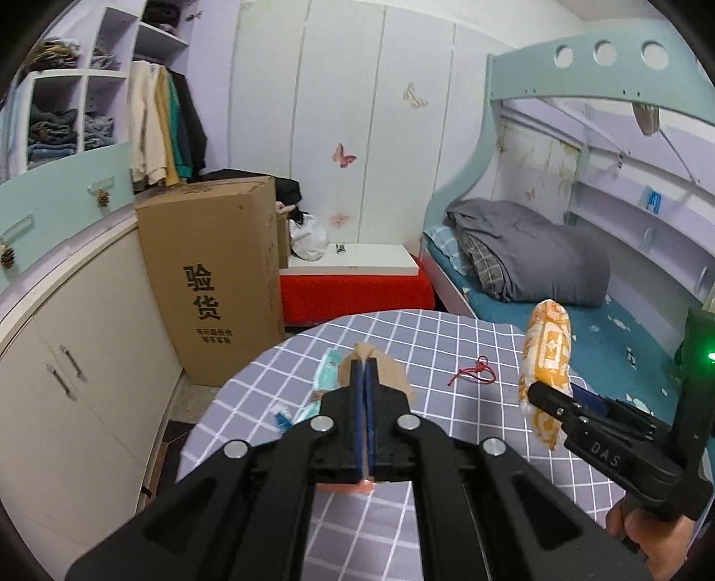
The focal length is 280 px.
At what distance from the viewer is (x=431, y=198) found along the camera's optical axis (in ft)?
4.831

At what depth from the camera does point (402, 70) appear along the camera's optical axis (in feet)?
3.470

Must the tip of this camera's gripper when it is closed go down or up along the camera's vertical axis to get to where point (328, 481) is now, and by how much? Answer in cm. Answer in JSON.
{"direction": "down", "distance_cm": 1.8}

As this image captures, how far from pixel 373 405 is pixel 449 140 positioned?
159.2cm

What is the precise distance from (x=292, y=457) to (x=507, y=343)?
430 millimetres

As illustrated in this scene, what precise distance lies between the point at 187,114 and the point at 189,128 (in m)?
0.080

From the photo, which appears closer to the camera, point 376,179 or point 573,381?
point 573,381

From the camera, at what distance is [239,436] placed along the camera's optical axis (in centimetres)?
24.3

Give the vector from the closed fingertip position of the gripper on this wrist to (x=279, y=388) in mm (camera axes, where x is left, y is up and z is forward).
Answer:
(96, -72, 177)

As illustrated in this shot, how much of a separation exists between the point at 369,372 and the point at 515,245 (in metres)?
1.150

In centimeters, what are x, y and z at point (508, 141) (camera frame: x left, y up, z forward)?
(-89.7, 95.3, 128.2)

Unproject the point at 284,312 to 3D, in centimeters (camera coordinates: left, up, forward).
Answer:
(37.8, -6.5, 134.0)

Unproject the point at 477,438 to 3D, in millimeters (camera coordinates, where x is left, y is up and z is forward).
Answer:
(-132, -157, 260)

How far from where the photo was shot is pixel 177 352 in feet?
3.260

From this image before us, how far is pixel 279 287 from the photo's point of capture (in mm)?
1186

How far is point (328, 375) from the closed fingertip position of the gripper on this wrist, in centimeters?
19.5

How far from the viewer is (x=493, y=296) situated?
105.1 centimetres

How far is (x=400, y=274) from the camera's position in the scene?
1352mm

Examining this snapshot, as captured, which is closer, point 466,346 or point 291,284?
point 466,346

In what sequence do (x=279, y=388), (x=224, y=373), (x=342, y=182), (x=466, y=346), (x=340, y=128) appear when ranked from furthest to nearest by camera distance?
(x=342, y=182) → (x=340, y=128) → (x=224, y=373) → (x=466, y=346) → (x=279, y=388)

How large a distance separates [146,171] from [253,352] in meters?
0.837

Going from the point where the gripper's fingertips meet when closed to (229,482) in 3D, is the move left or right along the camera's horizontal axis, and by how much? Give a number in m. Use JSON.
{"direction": "left", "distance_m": 0.033}

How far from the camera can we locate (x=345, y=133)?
1.237m

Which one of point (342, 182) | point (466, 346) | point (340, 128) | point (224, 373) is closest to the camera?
point (466, 346)

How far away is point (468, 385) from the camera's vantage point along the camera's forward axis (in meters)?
0.329

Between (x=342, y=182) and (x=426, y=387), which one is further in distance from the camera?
(x=342, y=182)

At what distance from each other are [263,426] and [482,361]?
1.004 feet
